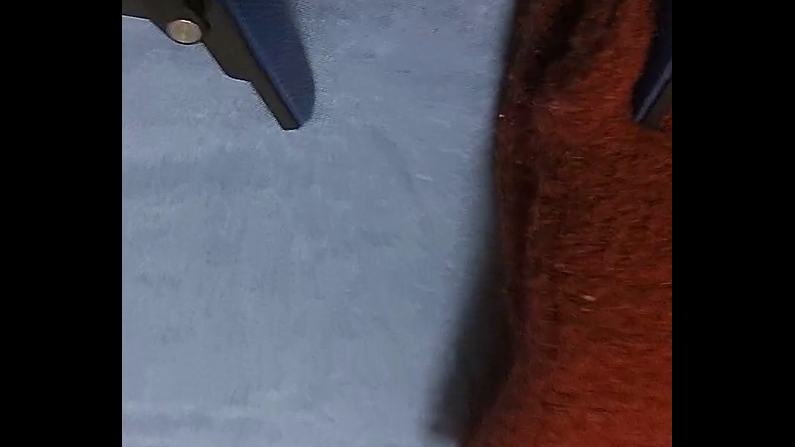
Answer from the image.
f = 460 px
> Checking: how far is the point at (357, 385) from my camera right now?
15.2 centimetres
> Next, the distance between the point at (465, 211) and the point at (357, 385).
7.3 centimetres
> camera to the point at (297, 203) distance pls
12.2 centimetres
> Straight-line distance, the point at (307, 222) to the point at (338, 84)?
3.8 centimetres
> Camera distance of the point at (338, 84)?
11.0 centimetres
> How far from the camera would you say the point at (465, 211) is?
12.8 centimetres
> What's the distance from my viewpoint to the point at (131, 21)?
9.5 centimetres
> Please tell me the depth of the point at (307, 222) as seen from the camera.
12.5 centimetres
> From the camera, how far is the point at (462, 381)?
15.7 centimetres
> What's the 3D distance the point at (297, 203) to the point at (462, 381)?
8.7 centimetres
